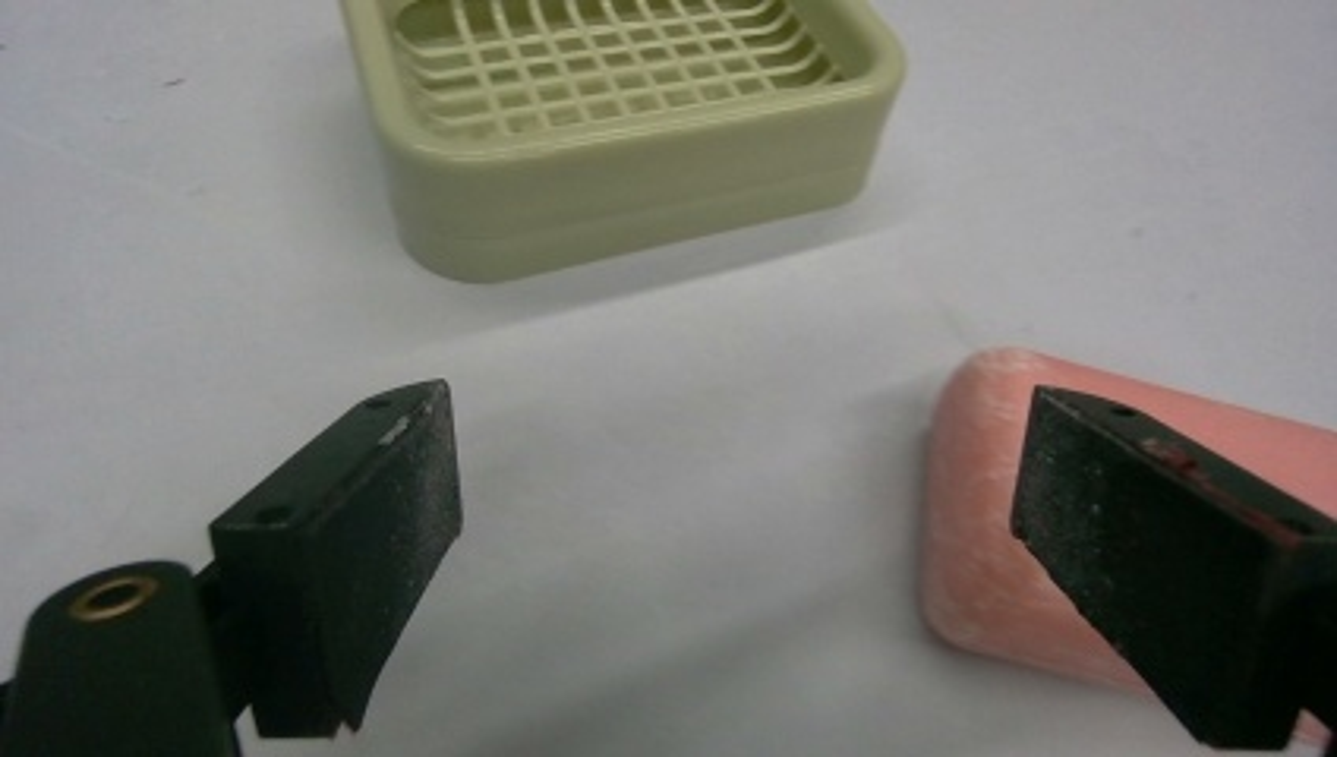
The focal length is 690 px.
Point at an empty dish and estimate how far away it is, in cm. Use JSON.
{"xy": [632, 143], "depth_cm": 13.8}
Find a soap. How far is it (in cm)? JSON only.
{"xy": [988, 506], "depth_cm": 11.1}
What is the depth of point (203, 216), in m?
0.154
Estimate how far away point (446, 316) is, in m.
0.148
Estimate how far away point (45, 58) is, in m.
0.174
